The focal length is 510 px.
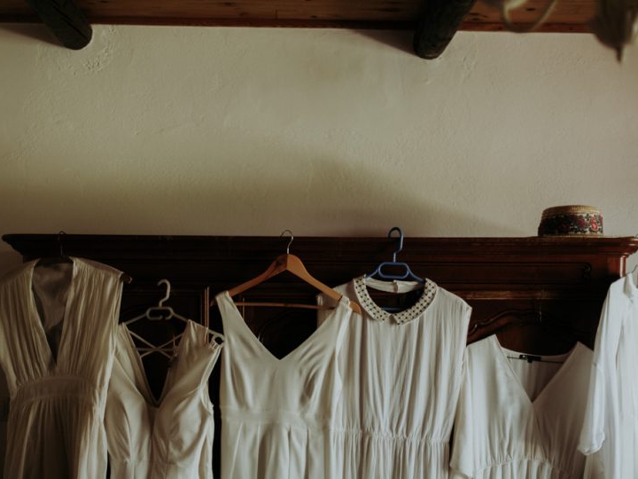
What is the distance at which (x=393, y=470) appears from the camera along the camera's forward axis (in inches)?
68.0

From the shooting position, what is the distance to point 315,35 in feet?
7.48

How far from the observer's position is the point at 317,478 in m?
1.70

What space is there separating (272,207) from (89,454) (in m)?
1.15

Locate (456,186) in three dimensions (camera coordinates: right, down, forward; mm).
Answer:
(602, -231, 2249)

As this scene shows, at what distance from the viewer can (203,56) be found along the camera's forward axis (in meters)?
2.26

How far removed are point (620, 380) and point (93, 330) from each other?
1748mm

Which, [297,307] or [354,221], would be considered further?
[354,221]

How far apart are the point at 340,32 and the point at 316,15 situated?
5.3 inches

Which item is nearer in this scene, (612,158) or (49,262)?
(49,262)

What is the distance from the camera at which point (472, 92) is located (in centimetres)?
228

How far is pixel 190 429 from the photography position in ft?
5.35

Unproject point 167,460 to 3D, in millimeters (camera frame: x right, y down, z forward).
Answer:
(-485, 710, 1638)

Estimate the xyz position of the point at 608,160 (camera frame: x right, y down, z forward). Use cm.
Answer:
(128, -35, 228)

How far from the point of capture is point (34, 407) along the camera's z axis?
168cm

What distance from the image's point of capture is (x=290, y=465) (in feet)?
5.58

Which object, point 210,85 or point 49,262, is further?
point 210,85

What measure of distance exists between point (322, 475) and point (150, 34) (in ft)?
6.36

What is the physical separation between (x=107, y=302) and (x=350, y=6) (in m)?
1.52

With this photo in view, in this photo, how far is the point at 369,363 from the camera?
1747 mm

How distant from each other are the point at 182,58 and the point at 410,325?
1.51m
